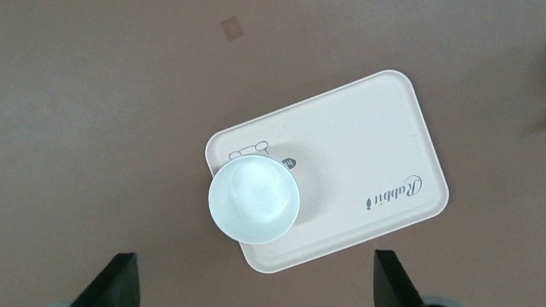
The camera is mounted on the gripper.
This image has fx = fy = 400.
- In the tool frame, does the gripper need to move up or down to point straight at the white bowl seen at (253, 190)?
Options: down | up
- down
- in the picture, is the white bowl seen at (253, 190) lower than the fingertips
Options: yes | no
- no
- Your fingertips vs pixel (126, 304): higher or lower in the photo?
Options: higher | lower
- higher
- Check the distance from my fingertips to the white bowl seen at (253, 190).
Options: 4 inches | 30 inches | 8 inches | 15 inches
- 15 inches
